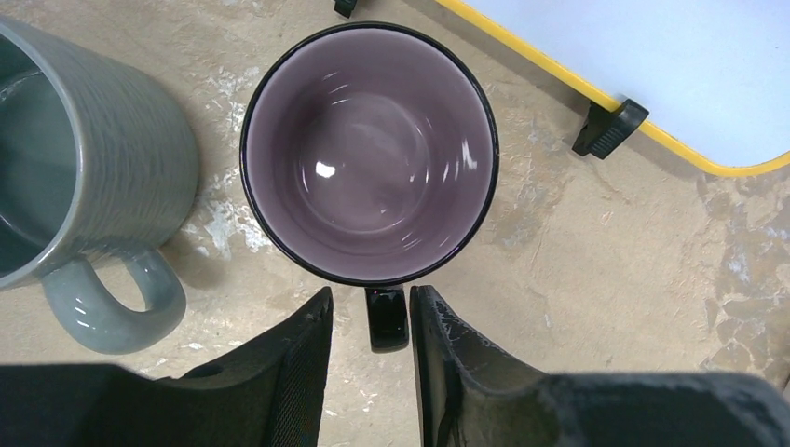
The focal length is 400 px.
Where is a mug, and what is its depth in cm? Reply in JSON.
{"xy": [369, 154], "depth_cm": 16.2}
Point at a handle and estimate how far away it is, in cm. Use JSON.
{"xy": [114, 330], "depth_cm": 14.2}
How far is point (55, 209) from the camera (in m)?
0.194
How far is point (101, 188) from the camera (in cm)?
13.2
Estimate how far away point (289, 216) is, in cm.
14.4
